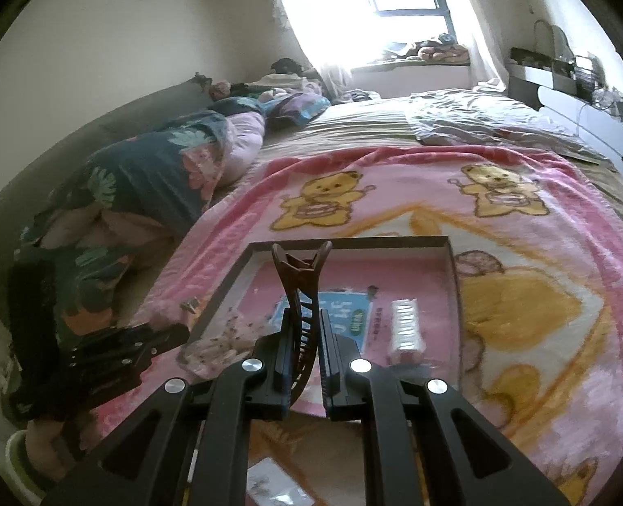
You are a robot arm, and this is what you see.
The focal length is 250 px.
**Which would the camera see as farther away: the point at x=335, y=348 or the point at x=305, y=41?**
The point at x=305, y=41 is the more distant one.

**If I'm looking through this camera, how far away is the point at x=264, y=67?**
Around 84.5 inches.

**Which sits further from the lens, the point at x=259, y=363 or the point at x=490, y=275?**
The point at x=490, y=275 is further.

